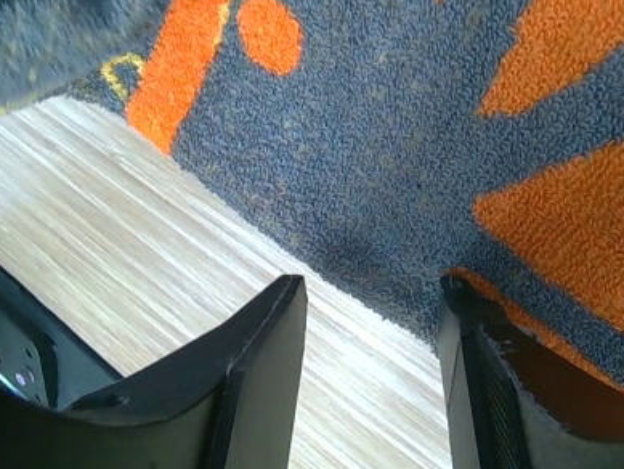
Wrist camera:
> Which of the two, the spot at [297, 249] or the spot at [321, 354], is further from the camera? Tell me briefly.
I think the spot at [321, 354].
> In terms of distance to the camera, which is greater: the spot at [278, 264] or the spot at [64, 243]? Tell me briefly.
Probably the spot at [64, 243].
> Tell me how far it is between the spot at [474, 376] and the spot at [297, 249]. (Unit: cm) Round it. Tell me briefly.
It comes to 8 cm.
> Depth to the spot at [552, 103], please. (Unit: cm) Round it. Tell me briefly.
The spot at [552, 103] sits about 11 cm away.
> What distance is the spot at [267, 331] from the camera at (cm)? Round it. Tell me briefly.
I'd say 11 cm.
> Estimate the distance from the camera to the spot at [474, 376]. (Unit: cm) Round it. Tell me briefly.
The camera is 10 cm from the spot at [474, 376].
